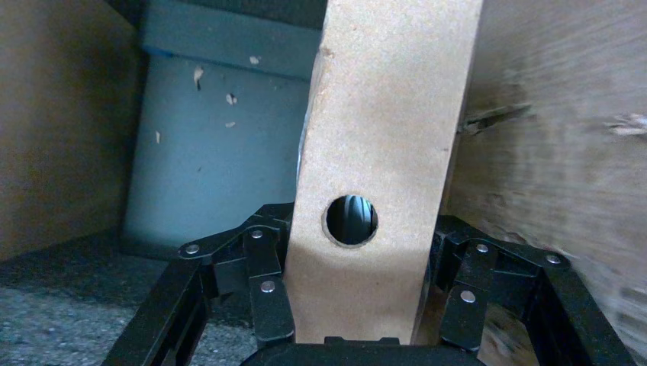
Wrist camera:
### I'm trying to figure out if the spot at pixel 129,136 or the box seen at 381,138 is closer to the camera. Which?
Closer: the box seen at 381,138

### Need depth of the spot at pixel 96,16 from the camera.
Looks like 256 mm.

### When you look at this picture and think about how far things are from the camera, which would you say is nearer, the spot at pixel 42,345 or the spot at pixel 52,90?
The spot at pixel 42,345 is closest.

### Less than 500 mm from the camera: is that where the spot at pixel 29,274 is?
yes

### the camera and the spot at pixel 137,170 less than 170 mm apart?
no

